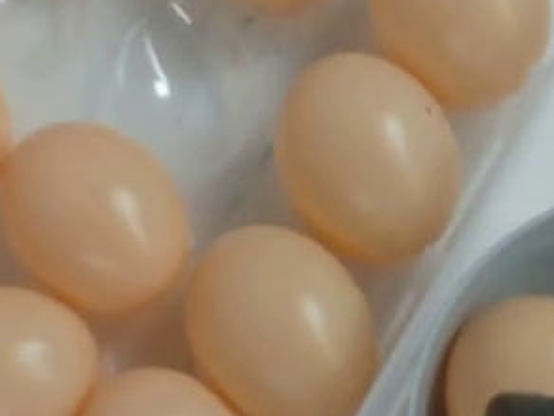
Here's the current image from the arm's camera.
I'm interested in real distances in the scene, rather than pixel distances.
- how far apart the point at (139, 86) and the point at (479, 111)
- About 9.4 cm
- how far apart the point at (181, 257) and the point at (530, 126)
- About 10.5 cm
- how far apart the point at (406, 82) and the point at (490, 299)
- About 5.7 cm
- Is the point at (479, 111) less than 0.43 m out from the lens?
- Yes
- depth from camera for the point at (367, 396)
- About 27.2 cm
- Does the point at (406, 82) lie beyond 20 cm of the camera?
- Yes
